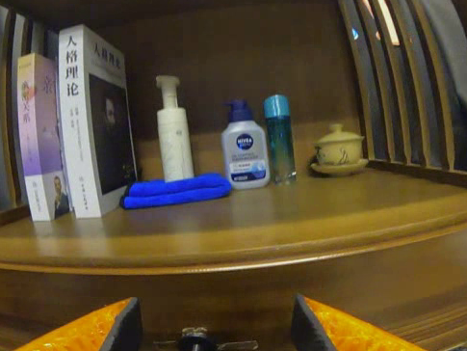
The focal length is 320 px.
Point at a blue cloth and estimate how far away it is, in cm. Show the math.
Pixel: (174, 192)
Edge pixels: (124, 197), (230, 184)
Apparent size = √((230 − 124)² + (197 − 184)²) = 107 px
Physical size ≈ 13.3 cm
Distance = focal length × physical size ÷ apparent size = 320 × 13.3 ÷ 107 = 39.8 cm
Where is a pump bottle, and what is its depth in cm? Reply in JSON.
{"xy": [173, 132], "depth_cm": 43.3}
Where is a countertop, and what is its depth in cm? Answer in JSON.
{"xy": [272, 215], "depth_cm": 27.8}
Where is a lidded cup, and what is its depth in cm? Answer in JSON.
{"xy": [338, 148], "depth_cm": 42.3}
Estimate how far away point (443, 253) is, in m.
0.17
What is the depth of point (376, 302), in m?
0.18
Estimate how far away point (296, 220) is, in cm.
25.1
